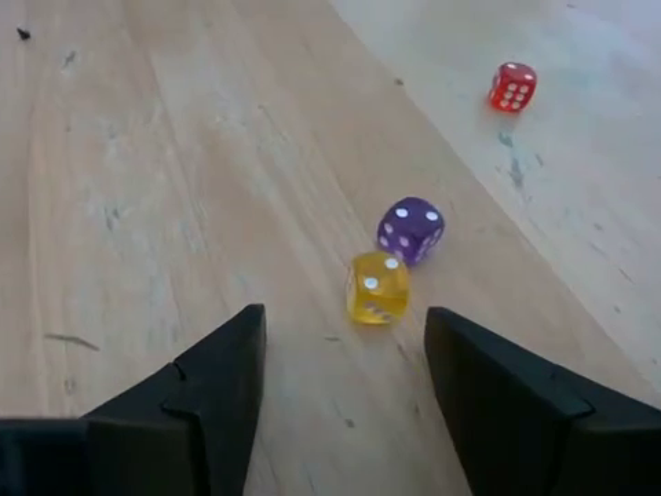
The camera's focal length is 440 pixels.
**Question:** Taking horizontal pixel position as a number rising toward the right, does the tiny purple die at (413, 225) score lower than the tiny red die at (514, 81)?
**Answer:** Yes.

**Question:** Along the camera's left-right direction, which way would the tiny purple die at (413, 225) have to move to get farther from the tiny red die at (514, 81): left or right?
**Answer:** Left.

